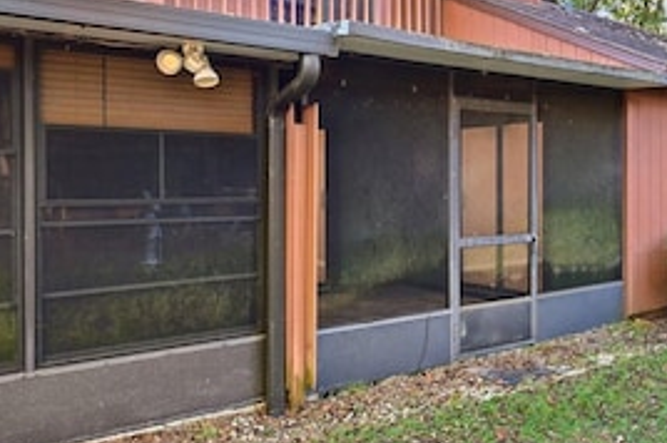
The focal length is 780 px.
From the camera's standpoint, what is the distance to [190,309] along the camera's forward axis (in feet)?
16.5

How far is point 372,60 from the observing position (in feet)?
18.3

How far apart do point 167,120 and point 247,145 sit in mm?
509

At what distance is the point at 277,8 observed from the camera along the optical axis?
8.40m

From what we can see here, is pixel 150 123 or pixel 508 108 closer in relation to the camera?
pixel 150 123

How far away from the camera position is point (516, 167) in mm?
6573

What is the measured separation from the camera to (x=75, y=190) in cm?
466

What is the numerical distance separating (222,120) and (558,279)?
3.48 metres

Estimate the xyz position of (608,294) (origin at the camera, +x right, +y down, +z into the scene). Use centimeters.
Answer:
(267, 72, 726)

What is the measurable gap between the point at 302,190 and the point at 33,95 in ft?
5.23

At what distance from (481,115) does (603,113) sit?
1655 millimetres

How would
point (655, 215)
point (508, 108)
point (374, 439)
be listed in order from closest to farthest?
point (374, 439) < point (508, 108) < point (655, 215)

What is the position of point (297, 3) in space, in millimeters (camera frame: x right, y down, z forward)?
(-348, -2345, 8493)

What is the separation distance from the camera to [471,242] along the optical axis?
6222 millimetres

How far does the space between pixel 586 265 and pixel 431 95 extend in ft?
7.97

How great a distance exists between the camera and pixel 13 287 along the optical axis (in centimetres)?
449

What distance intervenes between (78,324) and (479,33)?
5.96 metres

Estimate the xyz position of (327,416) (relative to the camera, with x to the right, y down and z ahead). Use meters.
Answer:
(-0.01, 1.22, 5.04)

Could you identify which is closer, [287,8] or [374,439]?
[374,439]

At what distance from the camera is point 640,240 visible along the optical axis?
24.5 ft

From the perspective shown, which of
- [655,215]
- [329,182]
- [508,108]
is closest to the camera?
[329,182]

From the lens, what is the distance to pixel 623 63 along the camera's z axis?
21.6ft

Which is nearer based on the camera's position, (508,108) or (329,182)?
(329,182)
